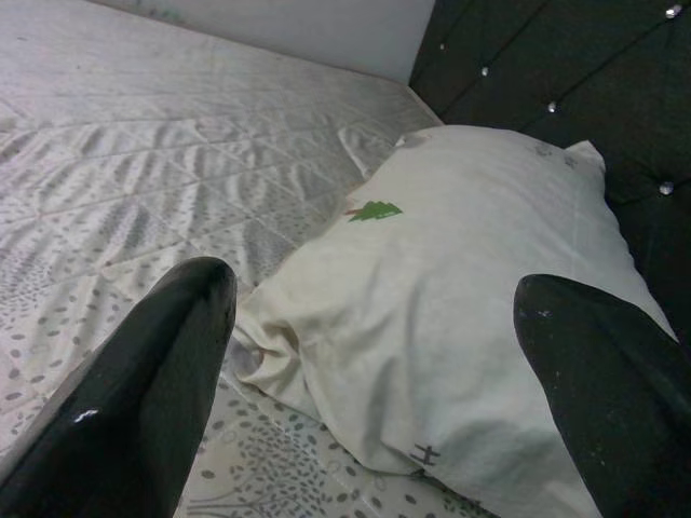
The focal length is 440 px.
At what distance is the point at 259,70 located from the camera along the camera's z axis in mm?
1087

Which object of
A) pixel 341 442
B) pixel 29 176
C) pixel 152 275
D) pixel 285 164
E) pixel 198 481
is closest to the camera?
pixel 198 481

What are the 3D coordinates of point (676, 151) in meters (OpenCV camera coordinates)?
(0.432, -0.142, 0.579)

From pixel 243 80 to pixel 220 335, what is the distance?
3.319 feet

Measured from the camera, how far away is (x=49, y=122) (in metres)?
0.595

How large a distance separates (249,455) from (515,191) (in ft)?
1.065

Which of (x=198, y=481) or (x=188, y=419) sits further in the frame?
(x=198, y=481)

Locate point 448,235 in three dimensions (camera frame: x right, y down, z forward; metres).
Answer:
(0.079, -0.018, 0.352)

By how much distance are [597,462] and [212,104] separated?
86.4 centimetres

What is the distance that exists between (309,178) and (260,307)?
0.373 meters

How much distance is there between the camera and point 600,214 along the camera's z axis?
17.75 inches

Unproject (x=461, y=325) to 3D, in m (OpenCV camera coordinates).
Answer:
(0.076, 0.046, 0.302)

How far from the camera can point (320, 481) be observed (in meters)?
0.309

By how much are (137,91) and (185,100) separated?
0.079 meters

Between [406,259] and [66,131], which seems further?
[66,131]

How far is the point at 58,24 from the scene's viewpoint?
925 millimetres

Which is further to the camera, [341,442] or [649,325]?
[341,442]

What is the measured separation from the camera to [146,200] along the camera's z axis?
517mm

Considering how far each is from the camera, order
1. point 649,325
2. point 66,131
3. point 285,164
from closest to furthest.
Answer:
point 649,325, point 66,131, point 285,164

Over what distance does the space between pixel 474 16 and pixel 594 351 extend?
3.924 ft

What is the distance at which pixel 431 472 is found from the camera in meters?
0.303

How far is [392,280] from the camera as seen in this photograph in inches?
12.77

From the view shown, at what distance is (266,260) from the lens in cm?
49.3
